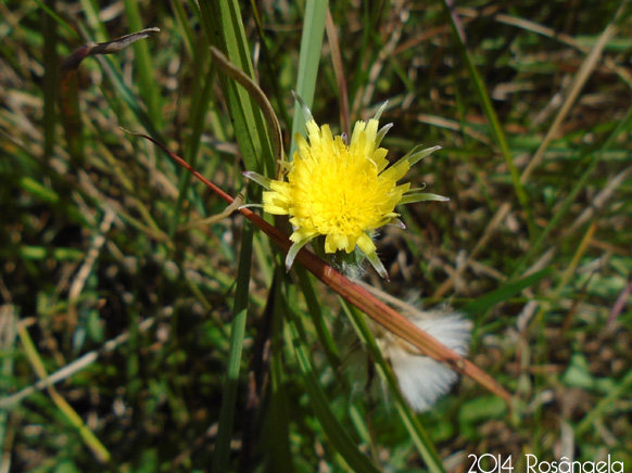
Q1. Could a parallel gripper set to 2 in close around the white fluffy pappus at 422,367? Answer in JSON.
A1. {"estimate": true}

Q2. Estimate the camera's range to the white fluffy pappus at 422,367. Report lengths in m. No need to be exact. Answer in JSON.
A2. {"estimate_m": 0.11}

